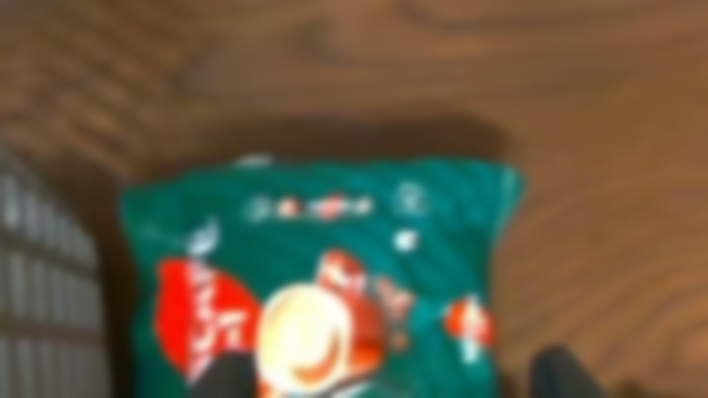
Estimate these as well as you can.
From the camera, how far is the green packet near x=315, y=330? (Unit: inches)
14.7
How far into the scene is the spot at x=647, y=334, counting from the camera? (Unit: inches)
17.2
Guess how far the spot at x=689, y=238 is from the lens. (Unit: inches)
17.7
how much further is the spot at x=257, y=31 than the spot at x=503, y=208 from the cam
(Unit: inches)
2.9
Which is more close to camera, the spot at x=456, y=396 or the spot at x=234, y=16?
spot at x=456, y=396
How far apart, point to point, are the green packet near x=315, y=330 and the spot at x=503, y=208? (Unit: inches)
5.3
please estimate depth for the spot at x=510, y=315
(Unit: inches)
17.5
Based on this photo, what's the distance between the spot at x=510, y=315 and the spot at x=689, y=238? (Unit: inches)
5.2
